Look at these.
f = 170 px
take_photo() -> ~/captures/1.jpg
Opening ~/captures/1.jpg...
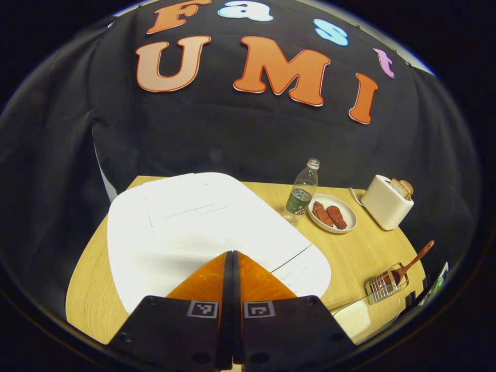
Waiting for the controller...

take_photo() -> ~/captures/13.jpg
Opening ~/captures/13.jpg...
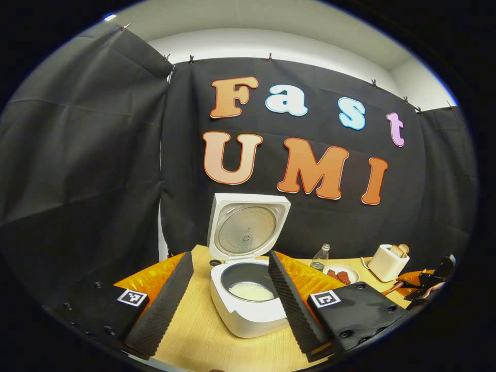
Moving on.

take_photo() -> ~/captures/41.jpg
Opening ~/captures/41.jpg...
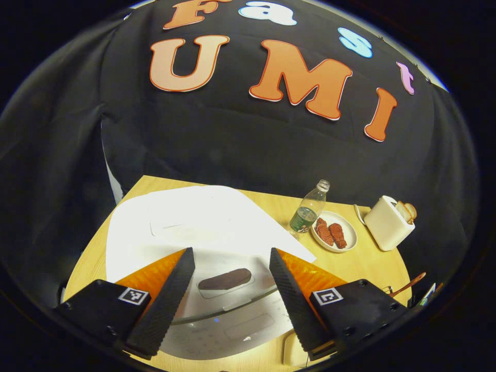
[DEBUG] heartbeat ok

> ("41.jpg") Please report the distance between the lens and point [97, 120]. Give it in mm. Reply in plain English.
Relative to the camera, point [97, 120] sits at a depth of 464 millimeters.
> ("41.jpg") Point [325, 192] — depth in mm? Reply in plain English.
From the look of it, point [325, 192] is 364 millimeters from the camera.
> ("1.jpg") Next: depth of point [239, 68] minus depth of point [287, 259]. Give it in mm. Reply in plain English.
The additional distance from the camera to point [239, 68], beyond point [287, 259], is 295 millimeters.
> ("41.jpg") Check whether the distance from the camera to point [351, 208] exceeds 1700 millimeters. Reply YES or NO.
NO
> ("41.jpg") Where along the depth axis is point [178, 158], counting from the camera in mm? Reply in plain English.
The camera sees point [178, 158] at a depth of 667 millimeters.
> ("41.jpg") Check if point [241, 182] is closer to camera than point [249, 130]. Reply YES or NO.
NO
